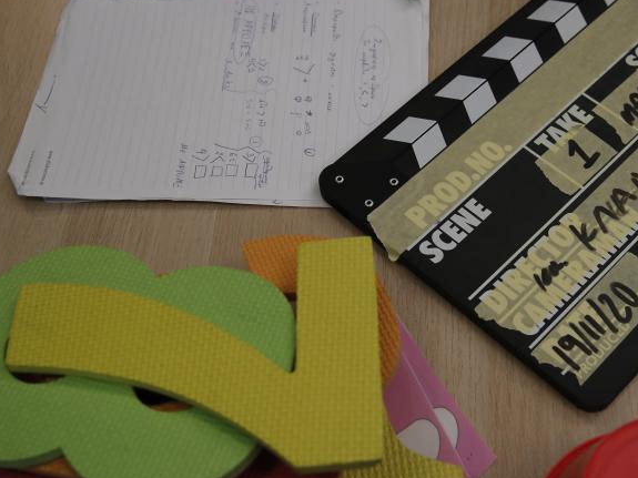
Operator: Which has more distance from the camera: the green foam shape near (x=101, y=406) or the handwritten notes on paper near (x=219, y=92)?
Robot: Looks like the handwritten notes on paper.
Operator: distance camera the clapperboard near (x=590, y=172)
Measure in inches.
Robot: It's about 37 in away.
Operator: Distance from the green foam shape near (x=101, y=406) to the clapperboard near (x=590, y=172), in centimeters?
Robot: I'd say 38 cm.
